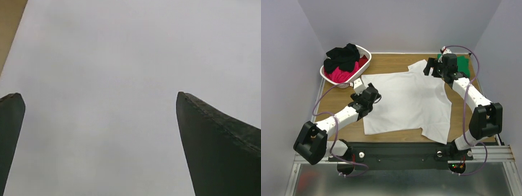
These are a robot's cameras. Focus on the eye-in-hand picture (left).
Prompt: Operator question: is the white cloth seen at [166, 36] on the right of the gripper?
A: No
B: Yes
Response: B: Yes

Prompt: What's the depth to the white cloth seen at [166, 36]?
A: 86.9 cm
B: 28.1 cm
C: 49.4 cm
D: 16.0 cm
Response: B: 28.1 cm

